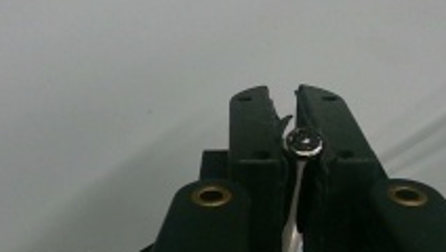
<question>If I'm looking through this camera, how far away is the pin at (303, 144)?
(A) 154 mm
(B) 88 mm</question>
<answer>B</answer>
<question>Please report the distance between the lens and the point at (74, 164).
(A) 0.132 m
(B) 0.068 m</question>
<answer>A</answer>
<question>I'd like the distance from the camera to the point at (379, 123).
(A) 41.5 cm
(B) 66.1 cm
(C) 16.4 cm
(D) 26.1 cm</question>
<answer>C</answer>
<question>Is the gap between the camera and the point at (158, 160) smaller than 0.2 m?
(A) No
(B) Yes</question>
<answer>B</answer>
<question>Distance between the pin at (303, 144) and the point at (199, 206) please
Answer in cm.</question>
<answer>2.6 cm</answer>
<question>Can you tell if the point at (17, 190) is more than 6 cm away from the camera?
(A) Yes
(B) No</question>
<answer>A</answer>
